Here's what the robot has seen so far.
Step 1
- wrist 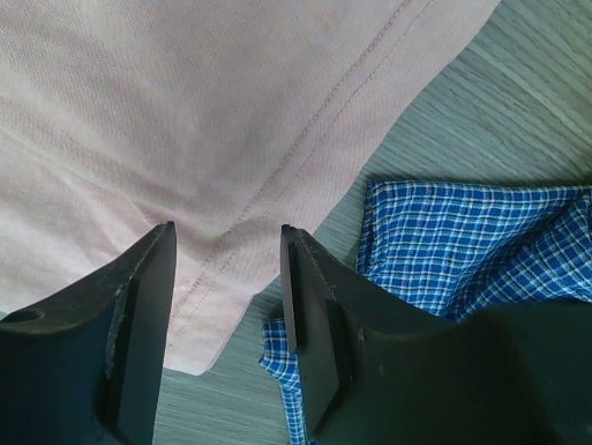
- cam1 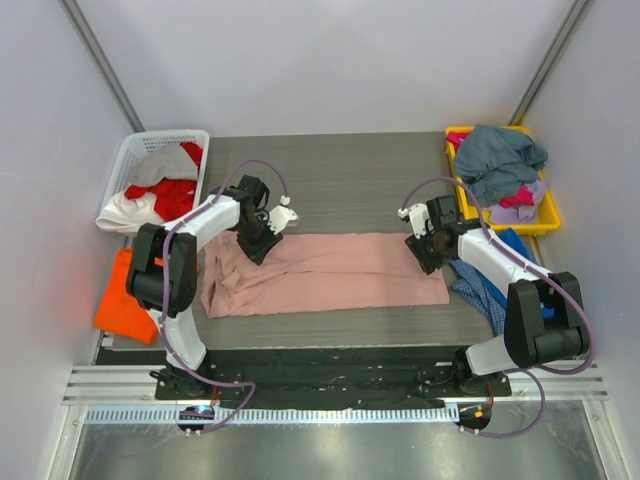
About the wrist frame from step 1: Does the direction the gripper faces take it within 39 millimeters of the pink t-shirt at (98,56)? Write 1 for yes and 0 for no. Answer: 0
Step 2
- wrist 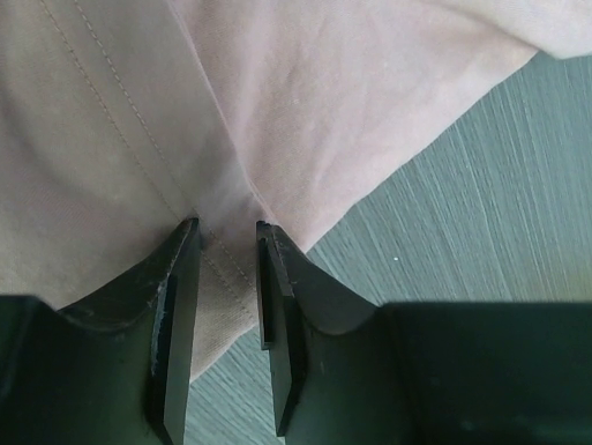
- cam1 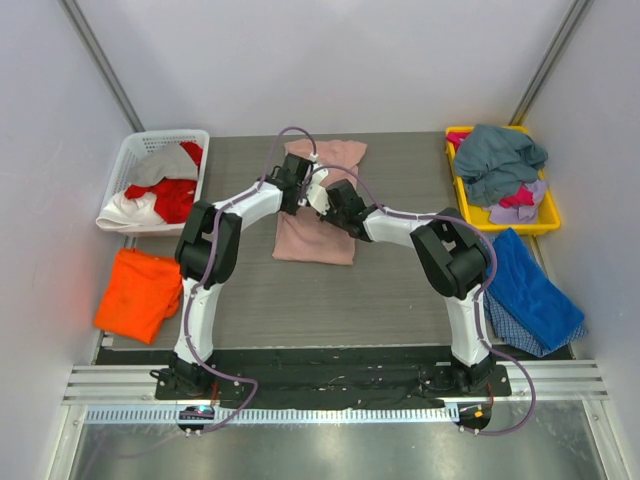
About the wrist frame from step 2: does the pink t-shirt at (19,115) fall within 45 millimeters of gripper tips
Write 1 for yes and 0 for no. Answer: 0
